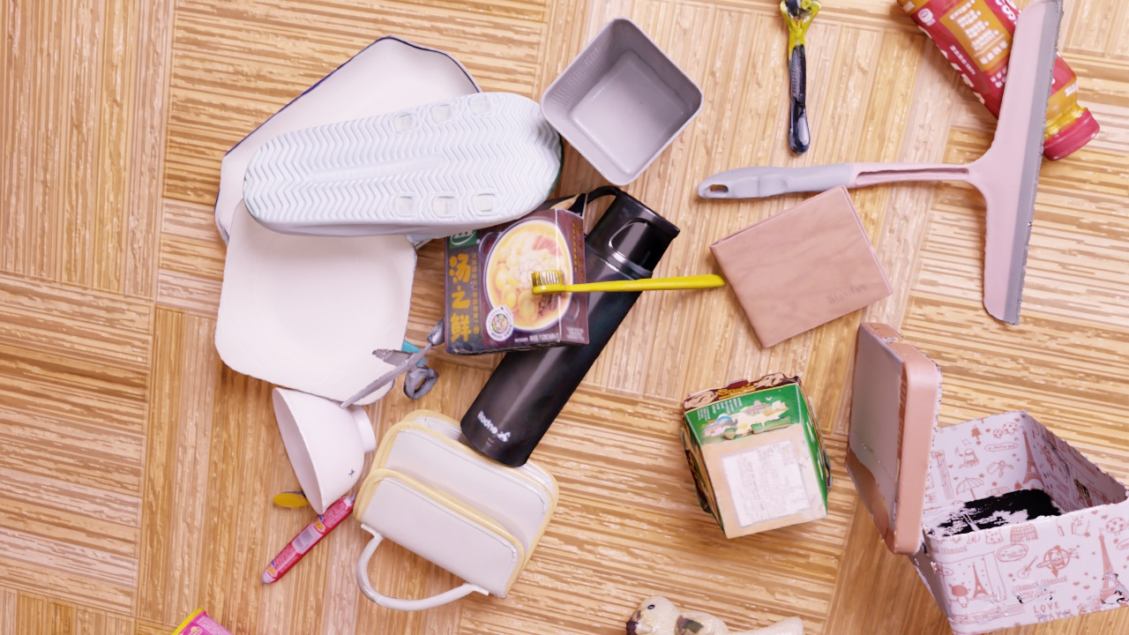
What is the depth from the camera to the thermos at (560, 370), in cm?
68.5
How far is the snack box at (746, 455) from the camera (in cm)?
65.6
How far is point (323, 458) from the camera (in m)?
0.689
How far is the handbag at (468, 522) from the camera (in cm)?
71.9
